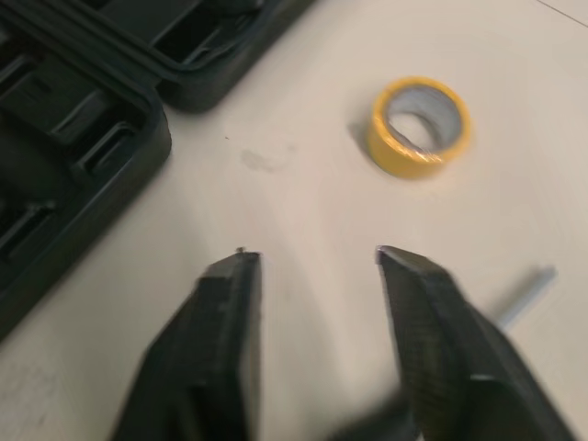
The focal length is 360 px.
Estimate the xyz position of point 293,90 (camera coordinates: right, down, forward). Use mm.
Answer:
(1, -66, 184)

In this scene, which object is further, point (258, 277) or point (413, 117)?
point (413, 117)

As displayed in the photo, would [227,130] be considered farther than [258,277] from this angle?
Yes

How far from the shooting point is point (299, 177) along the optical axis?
169 mm

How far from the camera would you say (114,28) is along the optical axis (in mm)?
155

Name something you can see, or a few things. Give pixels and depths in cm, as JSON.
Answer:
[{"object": "yellow tape roll", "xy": [419, 124], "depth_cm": 17.8}]

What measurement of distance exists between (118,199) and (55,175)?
3.0 cm

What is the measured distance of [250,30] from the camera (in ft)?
0.52

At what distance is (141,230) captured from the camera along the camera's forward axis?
0.516 feet

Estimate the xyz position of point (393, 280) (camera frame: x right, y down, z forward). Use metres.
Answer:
(0.025, 0.015, 0.089)

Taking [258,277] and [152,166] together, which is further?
[152,166]

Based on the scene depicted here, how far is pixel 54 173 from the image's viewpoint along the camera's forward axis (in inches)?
5.77

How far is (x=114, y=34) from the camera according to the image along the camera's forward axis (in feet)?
0.51

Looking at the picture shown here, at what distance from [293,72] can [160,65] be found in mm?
67

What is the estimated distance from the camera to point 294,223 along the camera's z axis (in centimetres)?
16.1

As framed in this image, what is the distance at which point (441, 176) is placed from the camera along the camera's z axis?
6.88 inches

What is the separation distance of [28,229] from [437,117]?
186 millimetres

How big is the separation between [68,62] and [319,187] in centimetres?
11.9
